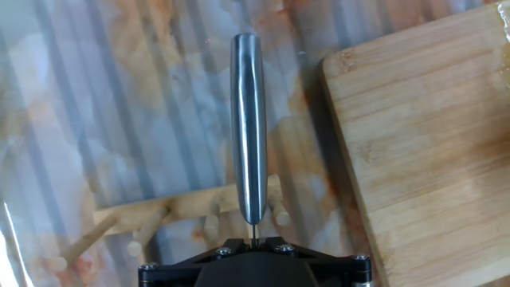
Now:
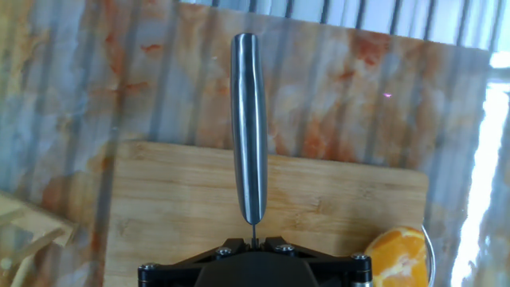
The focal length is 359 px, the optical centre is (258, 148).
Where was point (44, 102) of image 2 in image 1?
[212, 57]
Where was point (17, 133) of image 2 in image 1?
[200, 105]
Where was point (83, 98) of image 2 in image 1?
[252, 34]
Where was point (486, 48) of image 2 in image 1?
out of view
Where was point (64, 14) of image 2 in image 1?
out of view
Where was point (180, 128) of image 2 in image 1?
[370, 21]
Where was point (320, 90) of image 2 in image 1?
out of view
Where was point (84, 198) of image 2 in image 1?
[301, 145]
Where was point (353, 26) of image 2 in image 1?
out of view
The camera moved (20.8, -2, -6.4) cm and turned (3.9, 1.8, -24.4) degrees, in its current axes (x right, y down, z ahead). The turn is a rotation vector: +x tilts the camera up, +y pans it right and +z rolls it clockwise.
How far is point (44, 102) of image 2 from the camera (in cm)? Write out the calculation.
Match in image 1: (212, 57)
Lens distortion: small
With the camera's turn undone = (212, 57) rotated by (-3.9, -1.8, 24.4) degrees = (238, 69)
Disparity in x = 238 − 44 = 194 px
Pixels from centre = 238 − 258 = -20 px
Depth = (focal length × move right − pixels from centre × move ahead) ÷ disparity = (359 × 20.8 − (-20) × (-6.4)) ÷ 194 = (7467.2 − 128) ÷ 194 = 7339.2 ÷ 194 = 37.8 cm
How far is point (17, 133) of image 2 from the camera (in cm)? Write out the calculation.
Match in image 1: (200, 105)
Lens distortion: small
With the camera's turn undone = (200, 105) rotated by (-3.9, -1.8, 24.4) degrees = (207, 106)
Disparity in x = 207 − 17 = 190 px
Pixels from centre = 207 − 258 = -51 px
Depth = (focal length × move right − pixels from centre × move ahead) ÷ disparity = (359 × 20.8 − (-51) × (-6.4)) ÷ 190 = (7467.2 − 326.4) ÷ 190 = 7140.8 ÷ 190 = 37.6 cm
